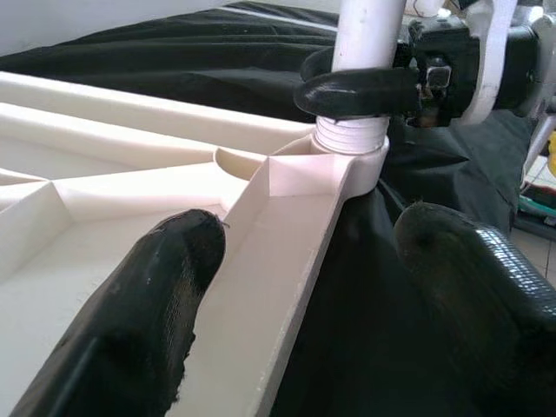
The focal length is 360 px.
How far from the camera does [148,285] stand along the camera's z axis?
6.3cm

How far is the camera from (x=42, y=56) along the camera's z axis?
1.559ft

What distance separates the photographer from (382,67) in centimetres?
21.0

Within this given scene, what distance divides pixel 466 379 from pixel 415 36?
19.1 centimetres

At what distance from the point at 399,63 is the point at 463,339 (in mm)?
199

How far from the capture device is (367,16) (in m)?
0.202

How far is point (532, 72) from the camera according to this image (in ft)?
0.636

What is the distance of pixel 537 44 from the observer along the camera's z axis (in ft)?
0.618

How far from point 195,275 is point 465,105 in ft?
0.628

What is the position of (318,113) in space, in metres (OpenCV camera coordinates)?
(0.024, -0.060, 0.219)

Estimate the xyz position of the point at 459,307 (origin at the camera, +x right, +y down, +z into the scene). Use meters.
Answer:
(0.037, 0.020, 0.071)

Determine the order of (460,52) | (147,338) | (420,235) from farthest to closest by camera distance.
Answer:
(460,52)
(420,235)
(147,338)

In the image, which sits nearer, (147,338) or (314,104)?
(147,338)

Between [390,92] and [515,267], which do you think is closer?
[515,267]

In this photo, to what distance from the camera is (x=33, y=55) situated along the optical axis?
0.469 meters

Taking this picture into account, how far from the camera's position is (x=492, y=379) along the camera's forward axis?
6.3 centimetres

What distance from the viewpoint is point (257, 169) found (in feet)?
0.720

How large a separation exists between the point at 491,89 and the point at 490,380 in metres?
0.177

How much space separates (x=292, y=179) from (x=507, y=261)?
17.7 centimetres

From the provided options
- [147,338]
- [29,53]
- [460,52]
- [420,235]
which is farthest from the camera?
[29,53]

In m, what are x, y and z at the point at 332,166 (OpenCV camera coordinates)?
(0.036, -0.029, 0.239)
